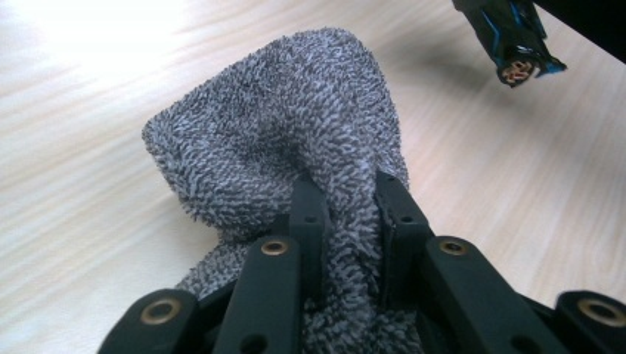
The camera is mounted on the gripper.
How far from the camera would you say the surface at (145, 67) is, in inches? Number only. 7
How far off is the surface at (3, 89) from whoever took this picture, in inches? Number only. 6
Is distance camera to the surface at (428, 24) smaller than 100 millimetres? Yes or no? No
